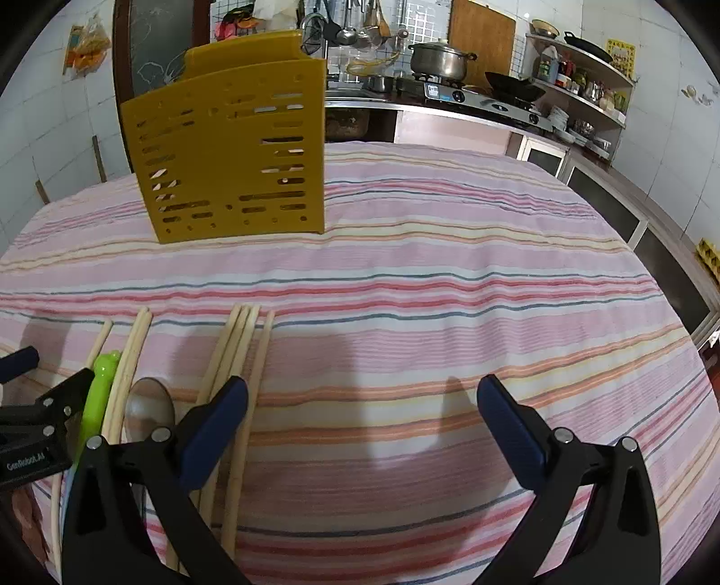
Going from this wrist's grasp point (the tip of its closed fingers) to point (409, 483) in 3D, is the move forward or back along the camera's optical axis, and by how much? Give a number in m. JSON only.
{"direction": "back", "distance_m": 0.035}

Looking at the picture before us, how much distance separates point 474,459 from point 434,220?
183 millimetres

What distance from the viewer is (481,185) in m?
0.285

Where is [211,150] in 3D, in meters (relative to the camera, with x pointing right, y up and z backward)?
(-0.101, 0.098, -0.149)

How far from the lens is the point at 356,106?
0.757 meters

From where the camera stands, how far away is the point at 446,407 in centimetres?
11.8

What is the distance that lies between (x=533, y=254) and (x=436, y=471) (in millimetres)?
193

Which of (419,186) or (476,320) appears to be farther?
(419,186)

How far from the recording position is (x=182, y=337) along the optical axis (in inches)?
5.21

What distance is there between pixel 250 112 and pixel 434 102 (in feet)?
3.273

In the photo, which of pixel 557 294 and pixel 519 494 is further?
pixel 557 294

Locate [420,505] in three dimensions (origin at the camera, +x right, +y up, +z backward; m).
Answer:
(0.024, -0.085, -0.087)

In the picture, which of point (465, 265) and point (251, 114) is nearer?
point (251, 114)

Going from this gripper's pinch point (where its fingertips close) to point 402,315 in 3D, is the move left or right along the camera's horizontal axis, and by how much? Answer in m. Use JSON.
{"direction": "right", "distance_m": 0.022}

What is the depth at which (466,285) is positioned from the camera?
0.566 ft

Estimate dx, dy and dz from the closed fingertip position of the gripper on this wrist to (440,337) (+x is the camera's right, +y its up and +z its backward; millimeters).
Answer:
(42, 14, -16)

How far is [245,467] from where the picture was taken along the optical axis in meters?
0.093

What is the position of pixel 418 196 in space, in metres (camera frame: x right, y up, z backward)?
(0.055, 0.095, -0.249)

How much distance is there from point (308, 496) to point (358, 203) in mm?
219

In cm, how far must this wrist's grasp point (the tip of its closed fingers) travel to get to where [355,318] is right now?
3.2

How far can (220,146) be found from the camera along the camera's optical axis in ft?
0.486

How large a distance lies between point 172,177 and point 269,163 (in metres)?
0.077

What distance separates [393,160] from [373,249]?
6.81 inches

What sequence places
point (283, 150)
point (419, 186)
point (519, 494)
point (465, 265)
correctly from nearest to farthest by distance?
point (519, 494) → point (283, 150) → point (465, 265) → point (419, 186)

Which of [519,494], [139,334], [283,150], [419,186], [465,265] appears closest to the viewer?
[519,494]

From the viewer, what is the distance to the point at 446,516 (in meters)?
0.082

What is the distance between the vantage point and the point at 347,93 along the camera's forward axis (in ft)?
2.975
